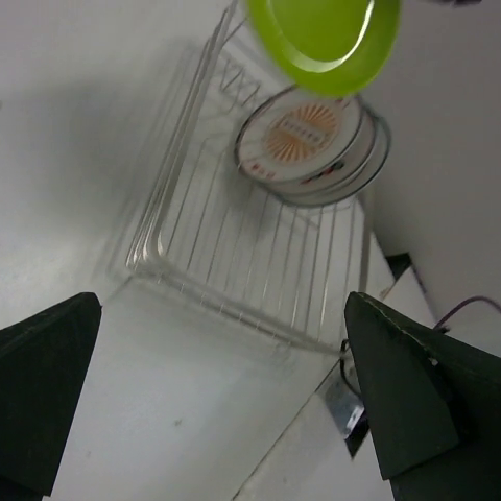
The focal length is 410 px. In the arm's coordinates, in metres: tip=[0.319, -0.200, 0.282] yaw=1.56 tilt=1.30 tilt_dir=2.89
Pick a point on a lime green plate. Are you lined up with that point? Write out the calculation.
Lime green plate: pixel (331, 44)
Spot straight below the gripper: (22, 356)
Gap right in the image ≈ 0.130 m
Gap up in the image ≈ 0.230 m
Image right, in the arm's axes = (cos(yaw), sin(yaw)) = (cos(1.56), sin(1.56)) = (0.011, 1.000)
Image up, in the arm's axes = (-sin(yaw), cos(yaw)) = (-1.000, 0.011)
Move = gap right * image right + gap up * image up = 0.130 * (0.011, 1.000) + 0.230 * (-1.000, 0.011) = (-0.229, 0.133) m
Goal = tip + move = (0.319, -0.200) + (-0.229, 0.133) = (0.090, -0.067) m
Distance to move = sqrt((-0.229)^2 + 0.133^2) = 0.265 m
Lined up (within 0.02 m)? 0.265 >= 0.02, so no
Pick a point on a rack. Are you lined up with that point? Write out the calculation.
Rack: pixel (266, 263)
Spot straight below the gripper: (22, 356)
Gap right in the image ≈ 0.299 m
Gap up in the image ≈ 0.145 m
Image right, in the arm's axes = (cos(yaw), sin(yaw)) = (cos(1.56), sin(1.56)) = (0.011, 1.000)
Image up, in the arm's axes = (-sin(yaw), cos(yaw)) = (-1.000, 0.011)
Move = gap right * image right + gap up * image up = 0.299 * (0.011, 1.000) + 0.145 * (-1.000, 0.011) = (-0.142, 0.301) m
Goal = tip + move = (0.319, -0.200) + (-0.142, 0.301) = (0.177, 0.101) m
Distance to move = sqrt((-0.142)^2 + 0.301^2) = 0.333 m
Lined up (within 0.02 m)? 0.333 >= 0.02, so no
